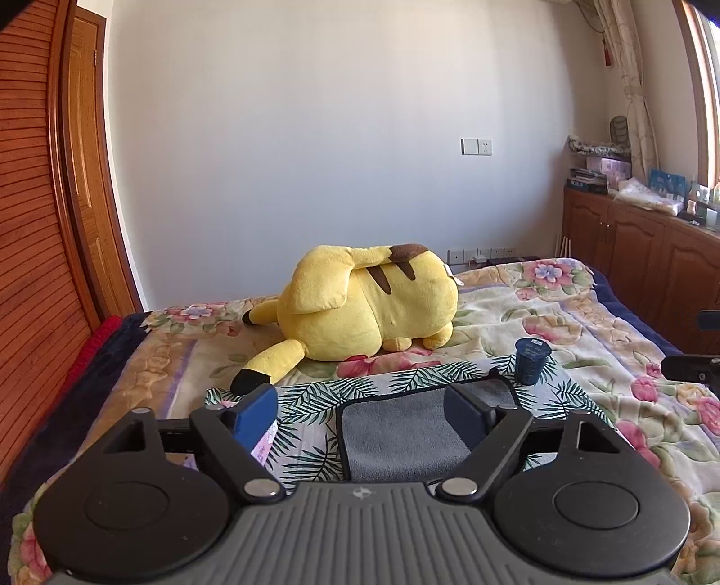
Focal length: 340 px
> In this picture, how far from the camera is the yellow plush toy at x=365, y=306?
The yellow plush toy at x=365, y=306 sits about 634 millimeters away.
> In this picture, how far from the camera is the dark blue cup at x=531, y=360?
The dark blue cup at x=531, y=360 sits about 490 millimeters away.
> In this picture, how far from the camera is the grey towel at x=396, y=432?
The grey towel at x=396, y=432 sits about 443 millimeters away.
> In this picture, how far from the camera is the floral blanket at x=540, y=306?
The floral blanket at x=540, y=306 sits about 783 millimeters away.
> In this picture, how far from the camera is the palm-leaf cloth at x=311, y=396?
The palm-leaf cloth at x=311, y=396 sits about 538 millimeters away.
> In this picture, how far from the camera is pixel x=494, y=243?
Pixel x=494, y=243 sits about 1641 millimeters away.
